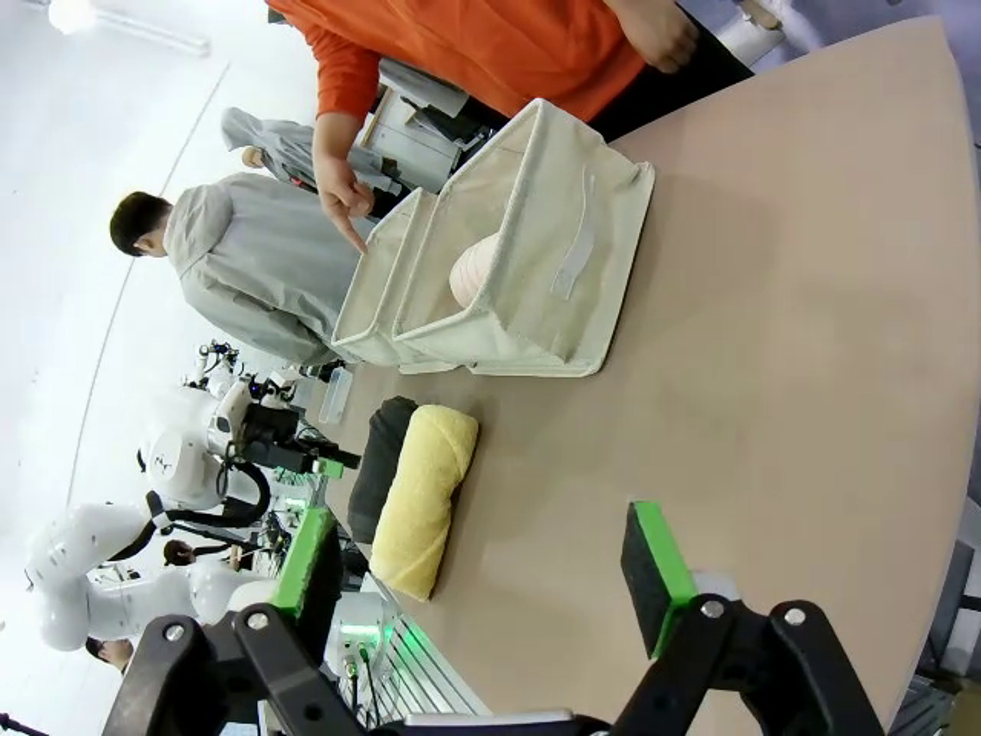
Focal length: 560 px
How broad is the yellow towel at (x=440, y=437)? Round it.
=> 7 cm
